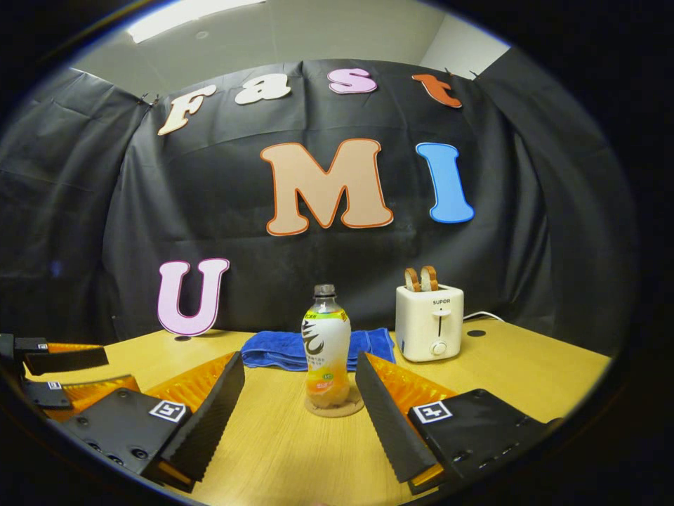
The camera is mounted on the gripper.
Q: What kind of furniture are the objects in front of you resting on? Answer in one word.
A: Table
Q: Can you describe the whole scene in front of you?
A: A drink bottle stands on a round coaster between your gripper's jaws, with a folded blue towel behind it and a white toaster holding bread to the right. Behind them hangs a black cloth backdrop decorated with large colourful letters.
Q: camera to the round coaster located at <344, 410> longer than camera to the spot at <474, 296>?
A: no
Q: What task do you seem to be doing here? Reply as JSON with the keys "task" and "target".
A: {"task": "grasping or placing a bottle", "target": "bottle with a dark cap"}
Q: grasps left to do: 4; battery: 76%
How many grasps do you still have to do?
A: I have 4 grasps left to do.
